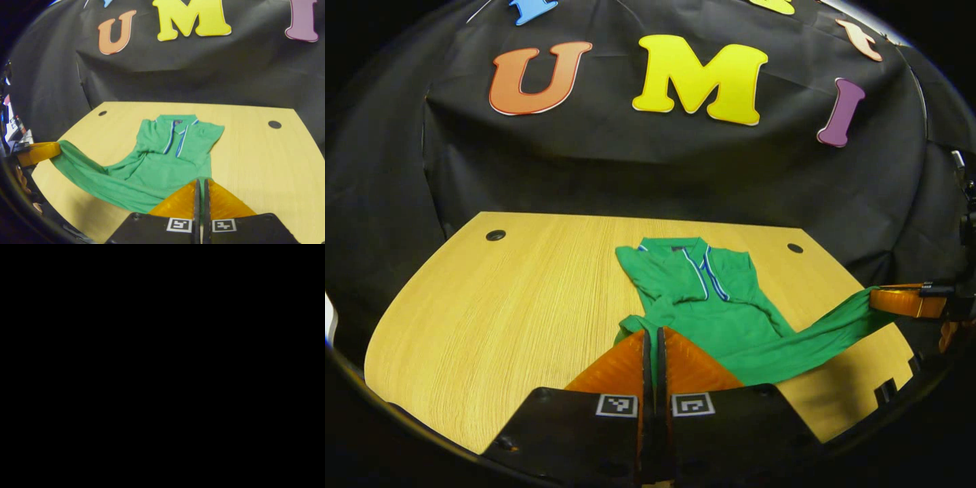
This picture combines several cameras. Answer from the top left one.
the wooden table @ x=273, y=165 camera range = 27.4 cm
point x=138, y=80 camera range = 78.2 cm
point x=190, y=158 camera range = 37.4 cm
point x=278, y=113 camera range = 45.1 cm
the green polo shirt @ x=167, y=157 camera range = 40.4 cm
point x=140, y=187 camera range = 27.5 cm
